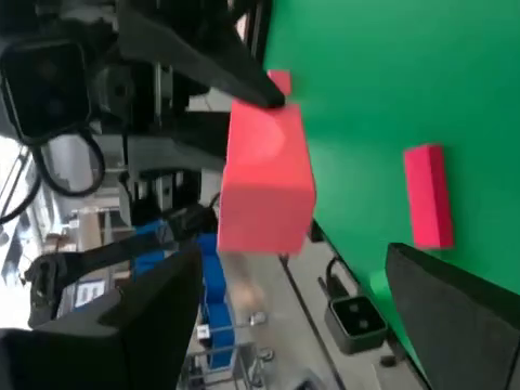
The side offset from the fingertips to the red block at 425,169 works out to 11 cm to the right.
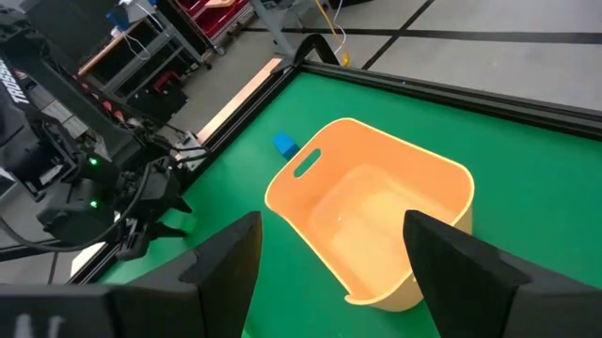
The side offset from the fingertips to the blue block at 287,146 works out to 4 cm to the left.
